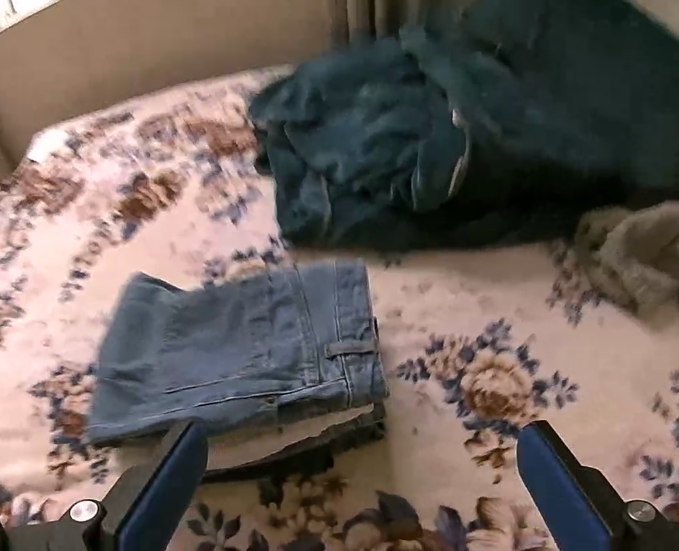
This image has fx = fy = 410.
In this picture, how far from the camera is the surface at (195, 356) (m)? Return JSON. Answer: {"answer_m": 0.425}
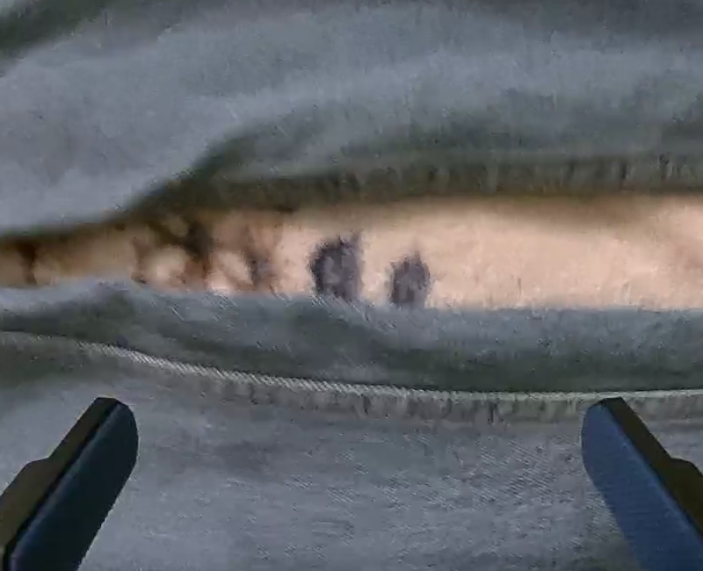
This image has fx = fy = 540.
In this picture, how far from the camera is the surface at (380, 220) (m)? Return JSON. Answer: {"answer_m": 0.155}
